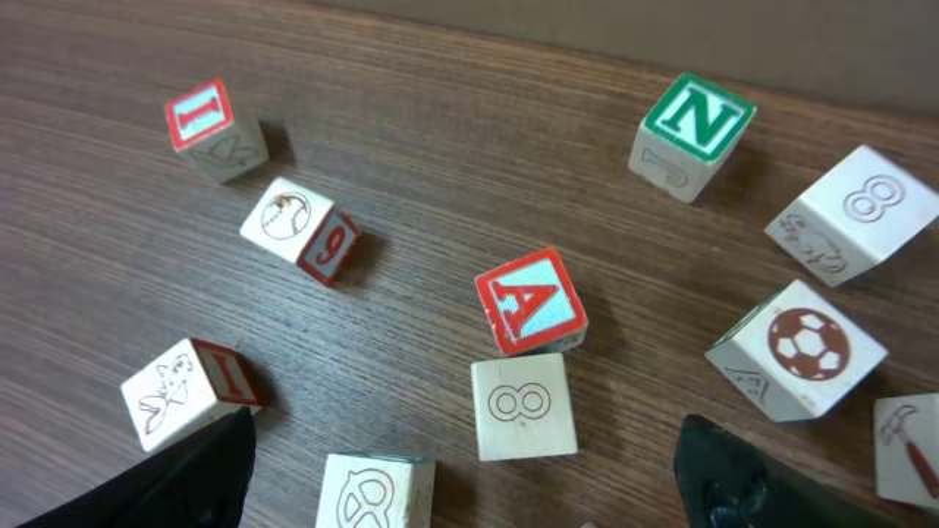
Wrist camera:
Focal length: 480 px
Q1. Which way should you move, and how far in each direction, so you point directly at the letter cubes at pixel <300, 228> in metres?
A1. Left: 0.063 m; up: 0.008 m.

Q2. How far apart are the jaw tips and the cube at pixel <528, 301> in metres?
A2. 0.067 m.

Q3. From this vantage point, how far off is the letter cubes at pixel <300, 228> in metres?
A3. 0.180 m.

